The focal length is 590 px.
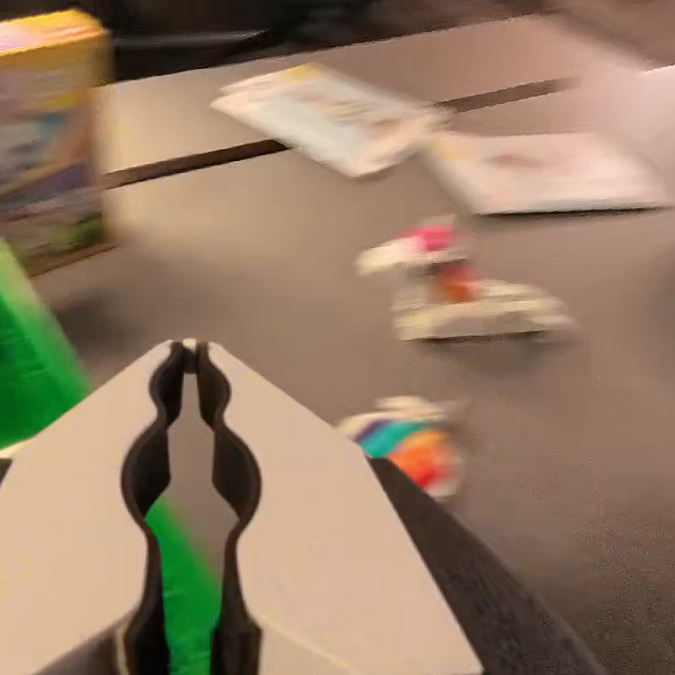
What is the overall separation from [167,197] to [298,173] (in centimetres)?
12.3

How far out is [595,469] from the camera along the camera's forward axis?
0.376 m

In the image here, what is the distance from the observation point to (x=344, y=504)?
88 millimetres

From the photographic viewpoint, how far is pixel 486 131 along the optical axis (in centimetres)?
66.2

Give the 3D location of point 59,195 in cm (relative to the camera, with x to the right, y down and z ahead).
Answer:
(-18.1, -9.2, 36.4)

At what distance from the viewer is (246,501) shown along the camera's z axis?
0.319 ft

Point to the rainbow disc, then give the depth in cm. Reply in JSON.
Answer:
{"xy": [409, 440], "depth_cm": 34.6}

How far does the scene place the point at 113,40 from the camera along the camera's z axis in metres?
2.315

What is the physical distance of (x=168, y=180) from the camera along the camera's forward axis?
50.0cm

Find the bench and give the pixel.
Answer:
(601, 657)

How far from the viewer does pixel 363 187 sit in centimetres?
54.8

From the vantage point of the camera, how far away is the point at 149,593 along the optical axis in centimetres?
6.7

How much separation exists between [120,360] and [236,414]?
27.2 cm

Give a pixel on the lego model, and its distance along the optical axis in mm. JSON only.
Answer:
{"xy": [463, 294], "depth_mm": 399}

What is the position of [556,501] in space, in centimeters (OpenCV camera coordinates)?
(11.3, 9.3, 35.3)
